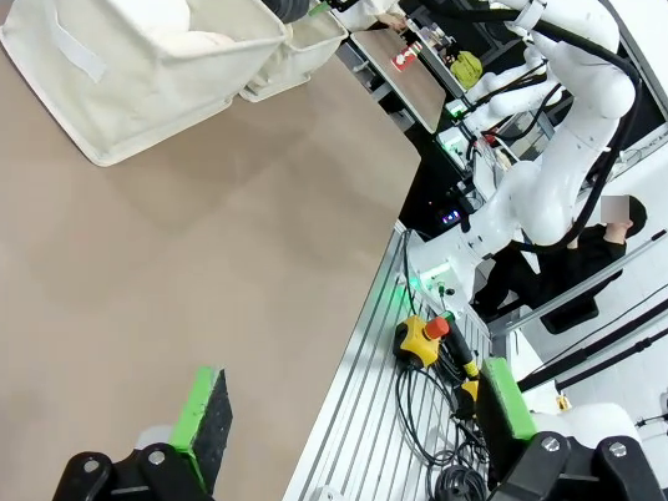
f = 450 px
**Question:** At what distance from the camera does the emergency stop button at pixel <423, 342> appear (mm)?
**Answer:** 835 millimetres.

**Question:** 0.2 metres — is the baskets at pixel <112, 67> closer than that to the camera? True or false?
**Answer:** False.

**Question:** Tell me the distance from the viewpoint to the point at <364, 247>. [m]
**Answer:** 0.676 metres.

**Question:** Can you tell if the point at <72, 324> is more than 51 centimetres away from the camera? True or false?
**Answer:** False.

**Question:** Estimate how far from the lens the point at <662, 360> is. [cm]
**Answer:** 198.6 centimetres.

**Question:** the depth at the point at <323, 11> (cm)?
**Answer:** 80.1 centimetres.

